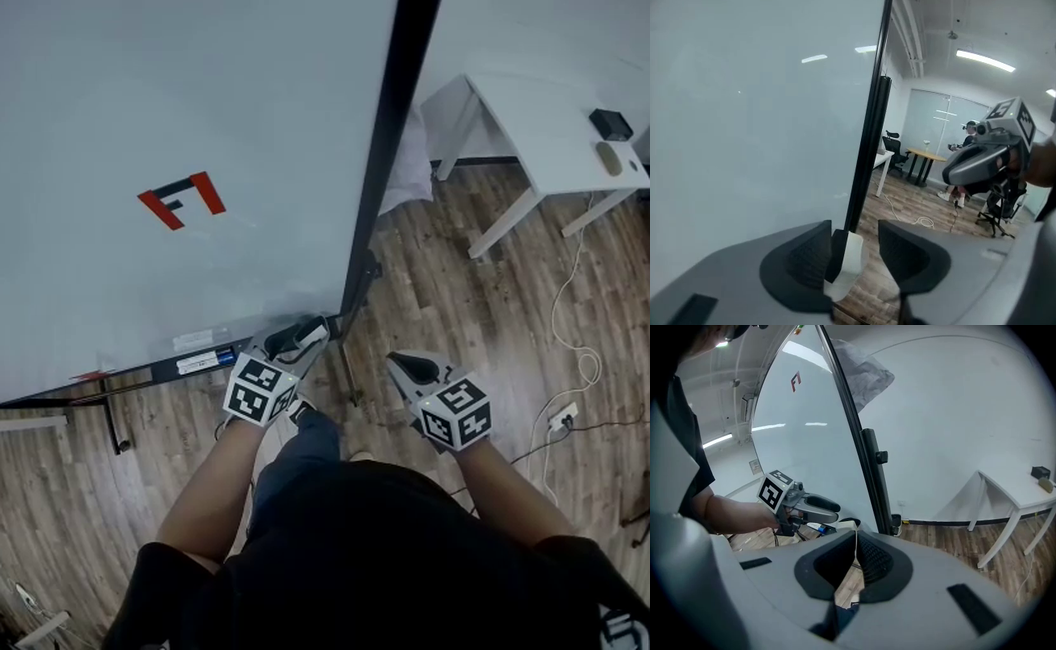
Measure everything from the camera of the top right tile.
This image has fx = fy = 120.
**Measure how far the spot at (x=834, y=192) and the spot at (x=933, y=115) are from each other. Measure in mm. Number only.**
3649

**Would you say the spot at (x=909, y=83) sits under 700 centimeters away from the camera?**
yes

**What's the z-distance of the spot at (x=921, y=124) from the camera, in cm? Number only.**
300.1

